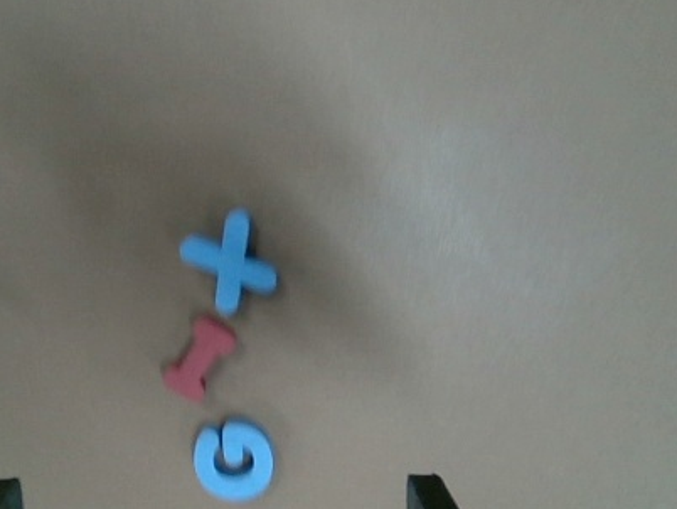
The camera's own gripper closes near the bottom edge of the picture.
Question: what is distance of the blue cross @ 239,272 to the camera
A: 240mm
B: 344mm
C: 168mm
Answer: A

Question: From the wrist cam's point of view, where is the blue cross @ 239,272 relative to the gripper's aim, horizontally and vertically?
A: 4mm to the right, 42mm down
B: 4mm to the right, 42mm up
Answer: B

